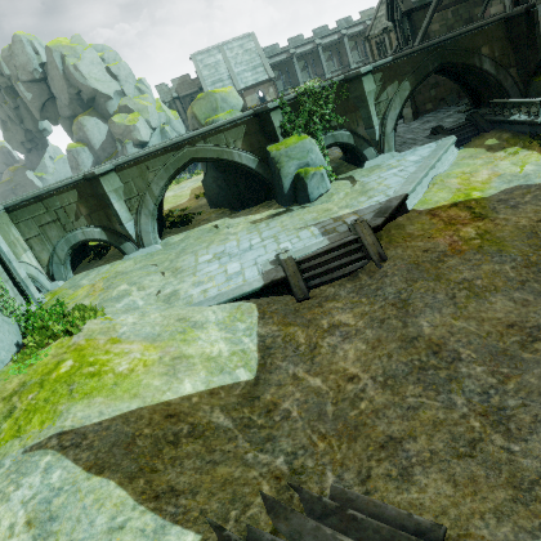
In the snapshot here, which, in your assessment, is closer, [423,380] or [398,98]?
[423,380]

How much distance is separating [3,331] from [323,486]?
1153cm

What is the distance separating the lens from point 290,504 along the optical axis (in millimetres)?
7473

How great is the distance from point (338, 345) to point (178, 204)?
23573 mm

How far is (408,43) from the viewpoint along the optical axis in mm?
30862

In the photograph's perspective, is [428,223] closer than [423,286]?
No

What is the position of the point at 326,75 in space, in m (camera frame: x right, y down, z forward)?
(7.75, -26.77, 54.69)

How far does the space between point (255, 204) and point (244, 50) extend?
120ft

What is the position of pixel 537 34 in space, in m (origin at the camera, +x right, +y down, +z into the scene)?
(14.79, -13.08, 21.38)

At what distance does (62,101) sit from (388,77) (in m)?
43.7

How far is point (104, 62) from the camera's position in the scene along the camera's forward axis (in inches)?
1947

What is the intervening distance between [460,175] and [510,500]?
1589 centimetres

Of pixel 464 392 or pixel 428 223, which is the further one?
pixel 428 223

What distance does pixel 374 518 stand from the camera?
271 inches

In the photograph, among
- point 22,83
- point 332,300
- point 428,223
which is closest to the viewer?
point 332,300

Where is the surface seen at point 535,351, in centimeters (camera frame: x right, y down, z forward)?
(598, 180, 909)

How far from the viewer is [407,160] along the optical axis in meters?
21.1

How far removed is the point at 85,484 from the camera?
8.09 metres

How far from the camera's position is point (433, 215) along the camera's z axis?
1602cm

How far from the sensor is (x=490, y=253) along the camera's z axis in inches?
508

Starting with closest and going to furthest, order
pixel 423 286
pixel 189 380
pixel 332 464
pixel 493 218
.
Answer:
pixel 332 464
pixel 189 380
pixel 423 286
pixel 493 218

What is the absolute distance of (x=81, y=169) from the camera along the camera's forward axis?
50.5 m

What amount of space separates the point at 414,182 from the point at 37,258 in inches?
775
